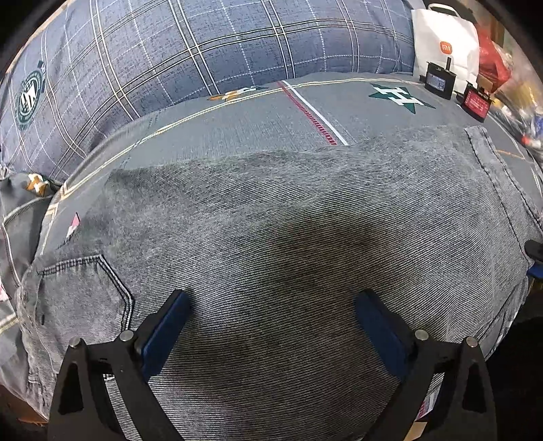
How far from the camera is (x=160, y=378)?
8.8 cm

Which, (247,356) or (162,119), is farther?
(162,119)

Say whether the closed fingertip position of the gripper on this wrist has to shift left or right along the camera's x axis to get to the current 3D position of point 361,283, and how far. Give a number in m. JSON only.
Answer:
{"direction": "right", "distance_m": 0.050}

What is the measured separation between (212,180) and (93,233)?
0.399ft

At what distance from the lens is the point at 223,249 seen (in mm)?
125

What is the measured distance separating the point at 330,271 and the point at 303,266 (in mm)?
15

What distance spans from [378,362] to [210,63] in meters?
0.45

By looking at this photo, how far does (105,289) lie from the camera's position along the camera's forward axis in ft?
0.39

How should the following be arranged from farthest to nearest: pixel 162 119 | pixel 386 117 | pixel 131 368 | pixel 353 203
pixel 162 119, pixel 386 117, pixel 353 203, pixel 131 368

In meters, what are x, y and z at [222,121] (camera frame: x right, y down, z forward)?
(-0.061, -0.142, 0.237)

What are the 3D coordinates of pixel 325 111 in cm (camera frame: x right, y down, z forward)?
(6.8, -14.6, 21.4)

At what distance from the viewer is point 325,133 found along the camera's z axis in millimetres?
190

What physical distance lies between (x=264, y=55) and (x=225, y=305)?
41.5 cm

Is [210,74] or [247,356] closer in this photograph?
[247,356]

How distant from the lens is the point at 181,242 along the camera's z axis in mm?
132

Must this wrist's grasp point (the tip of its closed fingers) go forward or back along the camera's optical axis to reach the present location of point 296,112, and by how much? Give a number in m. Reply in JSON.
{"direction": "forward", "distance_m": 0.093}

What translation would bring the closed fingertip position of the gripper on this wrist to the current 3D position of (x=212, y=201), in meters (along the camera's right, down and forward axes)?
(-0.040, -0.057, 0.013)

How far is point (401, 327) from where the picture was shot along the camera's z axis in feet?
0.23

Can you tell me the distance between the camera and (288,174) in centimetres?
14.9

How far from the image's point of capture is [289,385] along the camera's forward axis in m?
0.08

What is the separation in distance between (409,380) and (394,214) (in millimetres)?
105

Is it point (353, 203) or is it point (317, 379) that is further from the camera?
point (353, 203)

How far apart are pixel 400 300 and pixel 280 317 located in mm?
68

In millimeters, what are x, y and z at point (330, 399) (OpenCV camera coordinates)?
(30, 83, 76)

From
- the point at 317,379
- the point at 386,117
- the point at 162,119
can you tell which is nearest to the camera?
the point at 317,379

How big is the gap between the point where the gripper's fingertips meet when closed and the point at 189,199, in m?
0.09

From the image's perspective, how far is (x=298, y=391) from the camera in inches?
3.18
